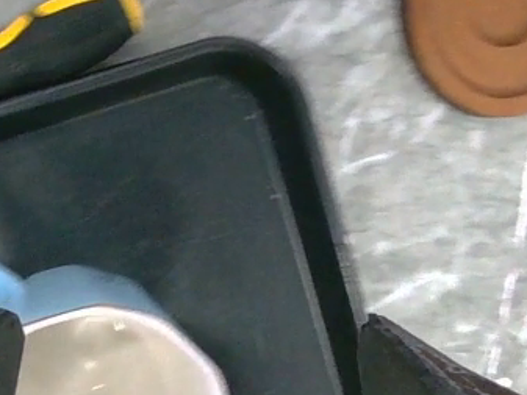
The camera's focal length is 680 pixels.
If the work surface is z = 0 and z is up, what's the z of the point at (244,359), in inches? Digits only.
0.0

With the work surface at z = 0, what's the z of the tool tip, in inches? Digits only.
6.3

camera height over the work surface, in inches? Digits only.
11.9

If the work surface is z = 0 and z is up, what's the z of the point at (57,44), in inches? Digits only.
1.1

